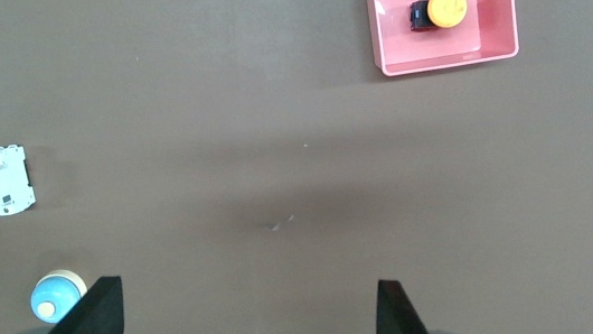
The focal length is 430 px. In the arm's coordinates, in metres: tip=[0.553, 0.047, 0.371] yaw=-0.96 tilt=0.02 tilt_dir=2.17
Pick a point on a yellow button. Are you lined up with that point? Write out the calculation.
Yellow button: at (446, 8)
Where the gripper would land: (276, 146)
Error right in the picture ≈ 0.177 m
Error up in the picture ≈ 0.151 m
Picture right, in the arm's axes = (cos(yaw), sin(yaw)) = (cos(-0.96), sin(-0.96)) = (0.574, -0.819)
Picture up, in the arm's axes = (-sin(yaw), cos(yaw)) = (0.819, 0.574)
Move = error right × picture right + error up × picture up = 0.177 × (0.574, -0.819) + 0.151 × (0.819, 0.574) = (0.225, -0.058) m
Goal = tip + move = (0.553, 0.047) + (0.225, -0.058) = (0.778, -0.011) m
Distance to move = √(0.225² + (-0.058)²) = 0.232 m
Lined up (within 0.02 m)? 0.232 ≥ 0.02, so no
